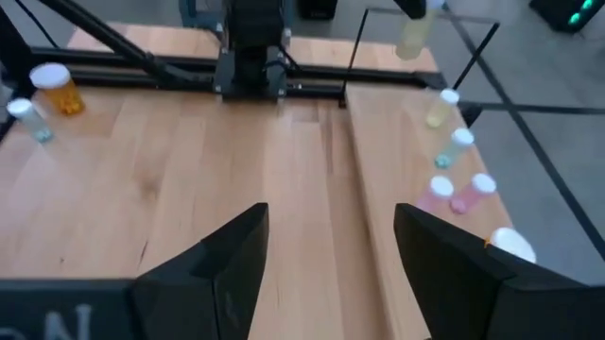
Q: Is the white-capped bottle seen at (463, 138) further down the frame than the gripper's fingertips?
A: No
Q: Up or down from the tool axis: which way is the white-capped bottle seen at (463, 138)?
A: Down
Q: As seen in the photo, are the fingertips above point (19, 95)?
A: No
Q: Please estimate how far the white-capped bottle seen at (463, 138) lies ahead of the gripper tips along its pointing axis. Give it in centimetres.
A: 29.1 centimeters
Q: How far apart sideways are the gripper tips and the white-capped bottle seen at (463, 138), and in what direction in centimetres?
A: 20.2 centimeters right
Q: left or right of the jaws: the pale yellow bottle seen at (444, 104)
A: Right
